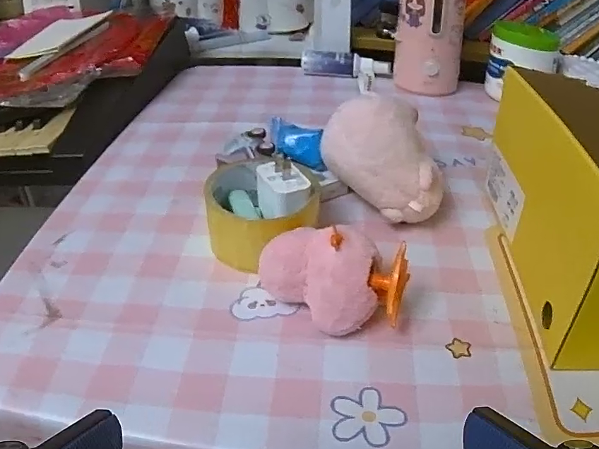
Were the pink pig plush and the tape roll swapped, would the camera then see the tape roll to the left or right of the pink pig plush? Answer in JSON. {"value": "right"}
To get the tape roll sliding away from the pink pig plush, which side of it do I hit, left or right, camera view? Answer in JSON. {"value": "right"}
